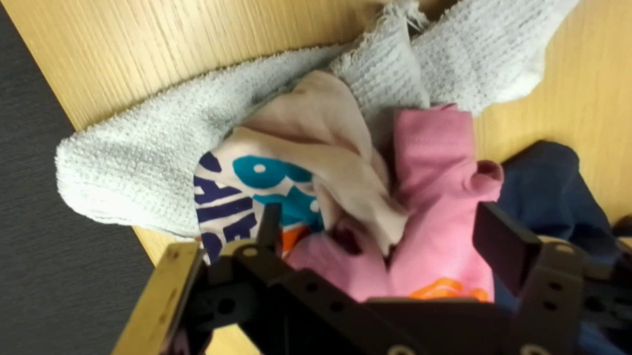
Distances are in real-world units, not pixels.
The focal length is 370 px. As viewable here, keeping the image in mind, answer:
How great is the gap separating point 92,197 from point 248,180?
4.90 inches

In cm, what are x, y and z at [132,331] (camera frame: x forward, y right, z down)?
(8.2, -4.1, 3.4)

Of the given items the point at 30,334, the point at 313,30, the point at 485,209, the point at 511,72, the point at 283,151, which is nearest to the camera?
the point at 485,209

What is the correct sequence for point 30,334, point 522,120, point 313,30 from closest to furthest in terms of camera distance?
point 313,30 → point 522,120 → point 30,334

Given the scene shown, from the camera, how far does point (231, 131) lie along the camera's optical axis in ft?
0.813

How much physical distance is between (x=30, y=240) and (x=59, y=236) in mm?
88

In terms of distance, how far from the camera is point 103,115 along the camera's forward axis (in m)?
0.249

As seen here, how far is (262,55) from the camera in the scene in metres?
0.240

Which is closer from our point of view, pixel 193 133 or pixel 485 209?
pixel 485 209

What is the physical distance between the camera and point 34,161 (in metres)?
1.030

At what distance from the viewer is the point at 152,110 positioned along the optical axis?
0.232 m

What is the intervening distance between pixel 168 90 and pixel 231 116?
0.042 metres

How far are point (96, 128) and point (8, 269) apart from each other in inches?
51.76

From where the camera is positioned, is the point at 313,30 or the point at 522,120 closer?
the point at 313,30

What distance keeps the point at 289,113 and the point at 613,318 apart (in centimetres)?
15.3

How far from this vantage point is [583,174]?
0.291m

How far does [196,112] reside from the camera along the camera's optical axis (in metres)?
0.240

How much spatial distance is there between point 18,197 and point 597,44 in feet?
4.418

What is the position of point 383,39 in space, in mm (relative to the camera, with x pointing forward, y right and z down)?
(186, 34, -69)

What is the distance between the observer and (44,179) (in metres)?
1.054

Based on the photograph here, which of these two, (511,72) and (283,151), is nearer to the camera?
(283,151)

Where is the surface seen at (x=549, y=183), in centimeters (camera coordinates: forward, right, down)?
(25.9, 16.4, 0.4)

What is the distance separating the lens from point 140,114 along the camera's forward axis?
0.232 m
